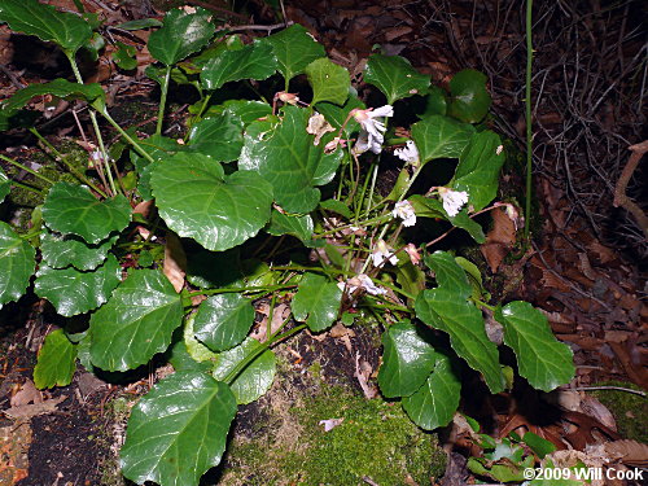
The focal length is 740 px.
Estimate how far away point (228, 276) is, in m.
0.369
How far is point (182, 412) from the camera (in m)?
0.321
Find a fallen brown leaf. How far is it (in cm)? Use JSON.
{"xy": [175, 261], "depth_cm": 37.7}
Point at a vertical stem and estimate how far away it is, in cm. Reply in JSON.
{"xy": [95, 126], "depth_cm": 36.9}
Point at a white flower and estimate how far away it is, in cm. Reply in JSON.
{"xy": [371, 128], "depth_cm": 34.1}
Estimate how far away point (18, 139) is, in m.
0.424
